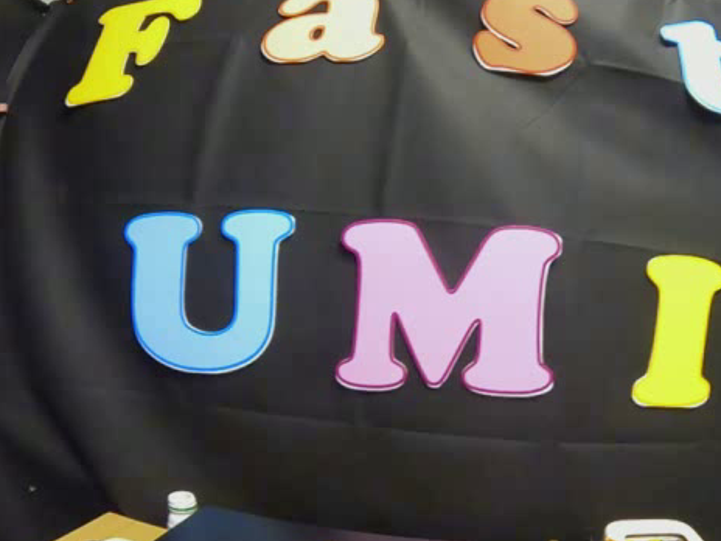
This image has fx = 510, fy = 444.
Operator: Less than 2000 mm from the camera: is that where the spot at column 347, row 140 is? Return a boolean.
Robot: True
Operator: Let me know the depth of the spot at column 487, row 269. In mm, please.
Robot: 809 mm
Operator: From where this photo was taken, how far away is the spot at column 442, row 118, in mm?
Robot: 851 mm
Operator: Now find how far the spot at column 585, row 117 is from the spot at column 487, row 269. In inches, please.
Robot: 14.9 in
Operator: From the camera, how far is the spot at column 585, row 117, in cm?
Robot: 82.9 cm
